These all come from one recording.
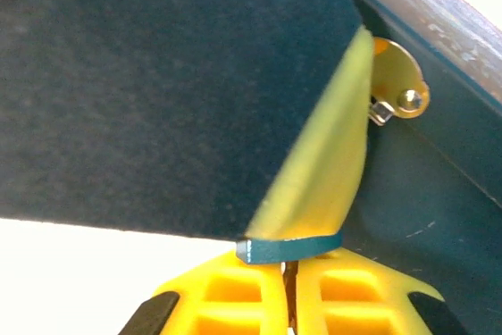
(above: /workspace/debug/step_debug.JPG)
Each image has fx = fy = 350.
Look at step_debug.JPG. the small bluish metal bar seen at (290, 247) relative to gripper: left 1mm, then up 22mm, then back 19mm
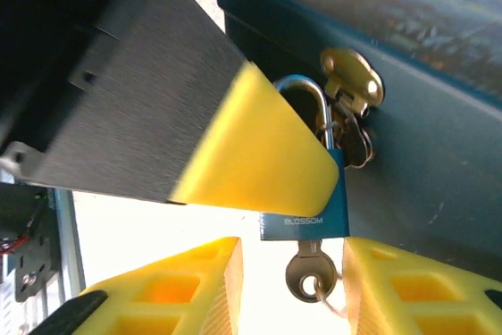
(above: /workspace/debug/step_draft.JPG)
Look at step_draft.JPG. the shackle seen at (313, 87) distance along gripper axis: 30mm
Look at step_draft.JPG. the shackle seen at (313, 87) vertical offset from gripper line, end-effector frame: up 36mm
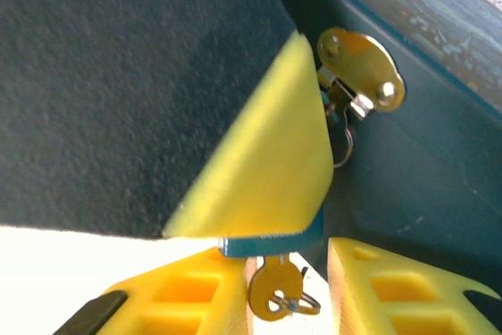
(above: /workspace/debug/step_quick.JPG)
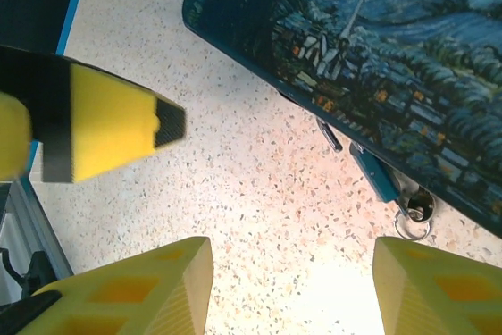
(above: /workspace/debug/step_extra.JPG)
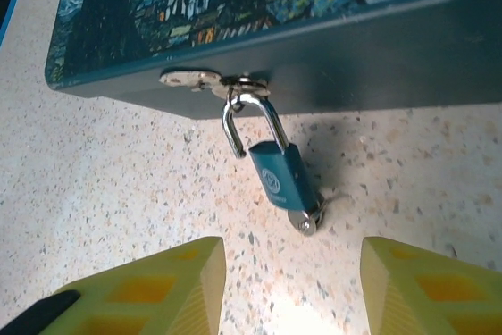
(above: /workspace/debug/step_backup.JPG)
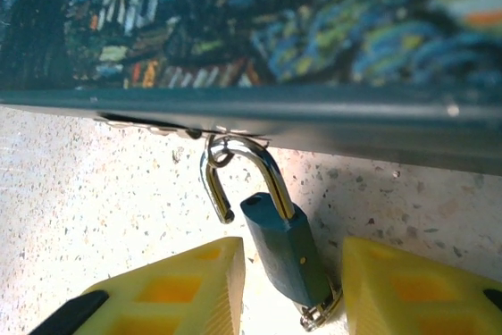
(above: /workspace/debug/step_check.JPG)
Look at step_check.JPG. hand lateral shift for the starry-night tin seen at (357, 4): right 4mm
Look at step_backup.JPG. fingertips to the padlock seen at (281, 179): 37mm
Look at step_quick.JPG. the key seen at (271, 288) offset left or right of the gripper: left 5mm
